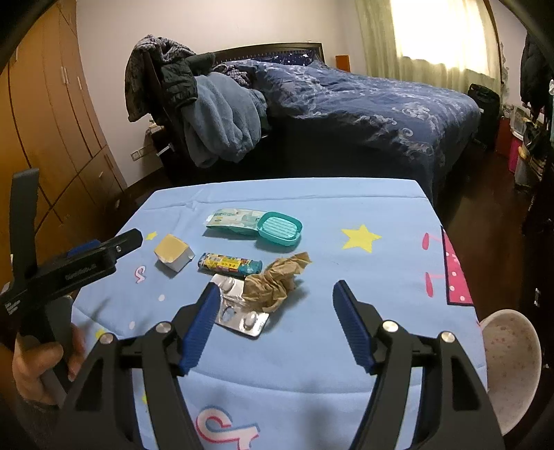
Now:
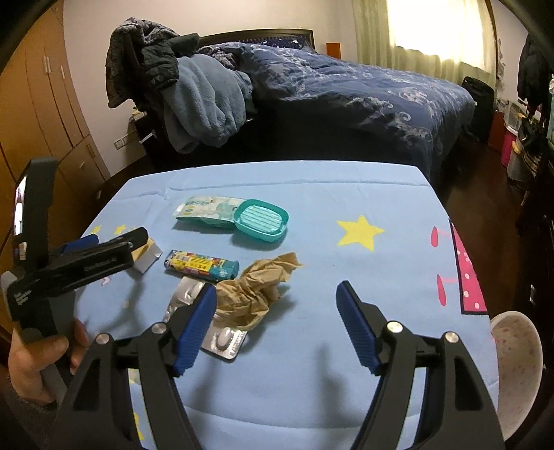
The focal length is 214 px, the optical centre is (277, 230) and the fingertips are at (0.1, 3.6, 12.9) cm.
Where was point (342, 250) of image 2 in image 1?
[345, 252]
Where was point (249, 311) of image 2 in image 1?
[271, 297]
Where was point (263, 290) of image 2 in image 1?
[283, 281]
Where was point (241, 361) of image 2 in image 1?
[264, 338]
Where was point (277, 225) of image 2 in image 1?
[293, 232]
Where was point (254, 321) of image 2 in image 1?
[276, 304]
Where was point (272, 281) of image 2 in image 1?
[290, 273]
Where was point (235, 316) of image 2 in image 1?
[260, 302]
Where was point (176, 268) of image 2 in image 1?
[208, 267]
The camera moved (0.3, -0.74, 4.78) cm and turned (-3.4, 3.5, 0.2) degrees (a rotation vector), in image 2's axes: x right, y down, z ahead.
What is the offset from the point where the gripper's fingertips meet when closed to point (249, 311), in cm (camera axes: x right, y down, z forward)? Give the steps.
Same point in image 1: (271, 297)
Lens distortion: too large to triangulate
Depth by eye ≈ 14.2 cm
Right of the camera ≈ -2.0 cm
Down from the camera ≈ 5.7 cm
From the fingertips = (right, down, depth) − fingertips = (-2.0, 5.7, 14.2) − (0.1, 3.6, 12.9) = (-2.1, 2.1, 1.3) cm
Between the fingers? no
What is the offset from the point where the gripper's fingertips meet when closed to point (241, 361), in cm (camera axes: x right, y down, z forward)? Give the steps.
Same point in image 1: (264, 338)
Lens distortion: too large to triangulate
Depth by eye ≈ 13.2 cm
Right of the camera ≈ -2.6 cm
Down from the camera ≈ 9.5 cm
From the fingertips = (right, down, depth) − fingertips = (-2.6, 9.5, 13.2) − (0.1, 3.6, 12.9) = (-2.7, 5.9, 0.3) cm
Between the fingers? no
